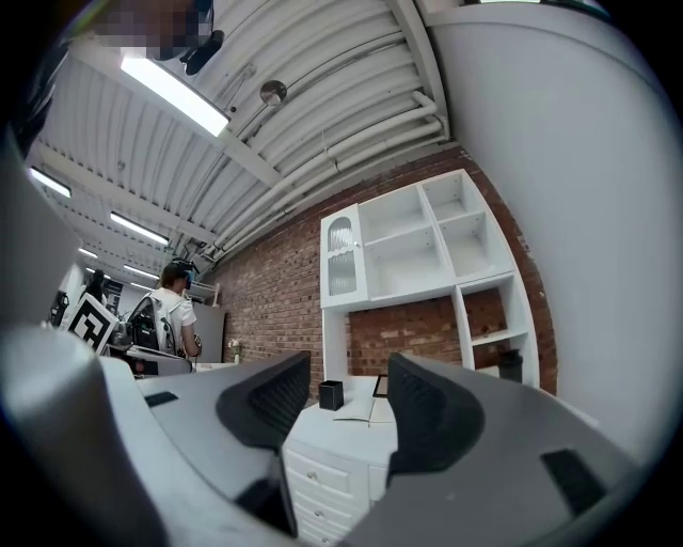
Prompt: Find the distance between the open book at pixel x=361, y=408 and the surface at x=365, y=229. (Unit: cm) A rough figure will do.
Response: 97

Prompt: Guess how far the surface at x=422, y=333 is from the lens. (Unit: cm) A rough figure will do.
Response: 87

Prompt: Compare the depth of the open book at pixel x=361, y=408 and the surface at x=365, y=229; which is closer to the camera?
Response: open book at pixel x=361, y=408

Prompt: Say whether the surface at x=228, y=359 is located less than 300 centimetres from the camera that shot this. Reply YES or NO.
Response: YES

